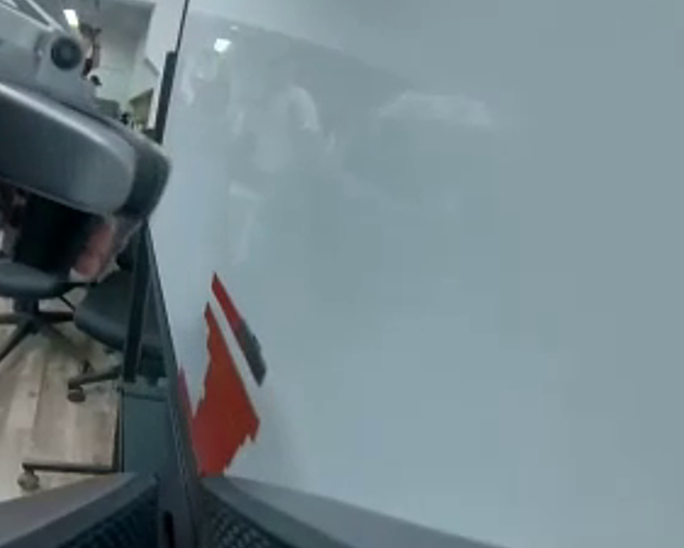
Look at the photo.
how about the tray at (149, 432), is it farther than 32 cm from the camera
Format: JSON
=> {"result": false}
Along the optical axis, what's the offset from the spot at pixel (135, 461) to the spot at pixel (113, 356)? Give it in cm. Format: JSON
=> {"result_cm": 110.9}
In this picture, how far from the camera is the red block at (227, 373)? Give it in cm. Format: JSON
=> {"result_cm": 17.8}
What is the distance between the camera and the spot at pixel (320, 144)? Give it in cm. Format: JSON
=> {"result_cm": 13.7}
Which is nearer in depth, the spot at pixel (178, 288) or the spot at pixel (390, 495)? Format: JSON
=> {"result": "spot at pixel (390, 495)"}
Is it the spot at pixel (434, 471) or the spot at pixel (49, 320) that's closer to the camera? Format: JSON
=> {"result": "spot at pixel (434, 471)"}
